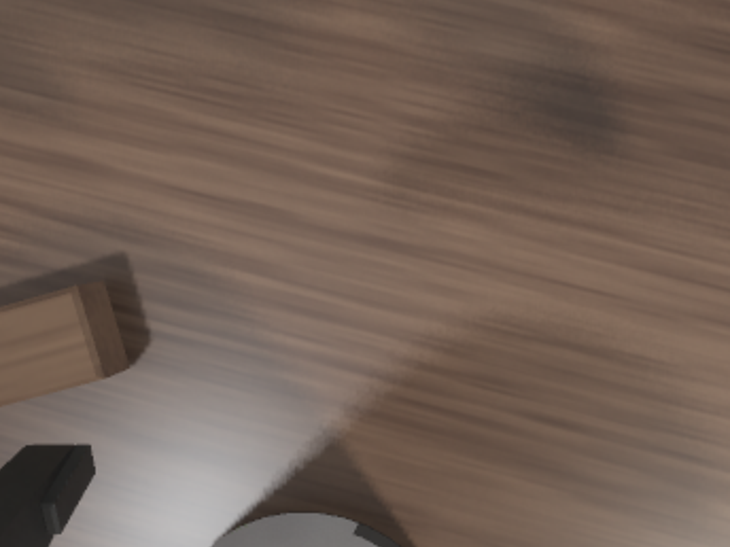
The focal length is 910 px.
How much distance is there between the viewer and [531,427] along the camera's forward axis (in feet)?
0.708

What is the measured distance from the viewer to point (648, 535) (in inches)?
8.39

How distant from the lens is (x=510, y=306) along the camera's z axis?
215mm

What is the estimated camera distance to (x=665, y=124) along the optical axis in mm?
206

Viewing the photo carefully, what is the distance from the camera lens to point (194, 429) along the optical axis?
0.230 metres

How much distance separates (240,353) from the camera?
0.226 meters

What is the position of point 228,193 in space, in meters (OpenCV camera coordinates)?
(-0.033, -0.019, 0.224)

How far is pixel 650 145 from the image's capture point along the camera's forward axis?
0.207 m

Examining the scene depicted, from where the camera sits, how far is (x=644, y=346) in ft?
0.689

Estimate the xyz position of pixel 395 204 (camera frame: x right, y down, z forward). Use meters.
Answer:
(0.007, -0.016, 0.217)

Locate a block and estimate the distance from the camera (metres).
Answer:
(9,355), 0.218 metres
